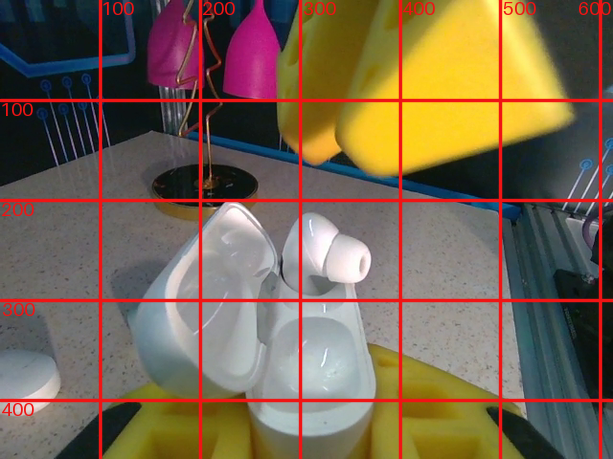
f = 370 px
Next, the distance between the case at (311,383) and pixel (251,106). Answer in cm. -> 76.1cm
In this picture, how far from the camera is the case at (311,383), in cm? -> 6.4cm
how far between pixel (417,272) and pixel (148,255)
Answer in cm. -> 32.1cm
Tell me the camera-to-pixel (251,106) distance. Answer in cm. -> 76.3cm
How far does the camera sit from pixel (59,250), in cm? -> 42.6cm
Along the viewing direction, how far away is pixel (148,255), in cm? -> 43.4cm
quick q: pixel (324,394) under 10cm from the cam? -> Yes
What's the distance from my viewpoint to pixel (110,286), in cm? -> 38.6cm
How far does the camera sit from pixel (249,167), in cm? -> 67.8cm
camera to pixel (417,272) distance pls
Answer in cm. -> 45.2cm
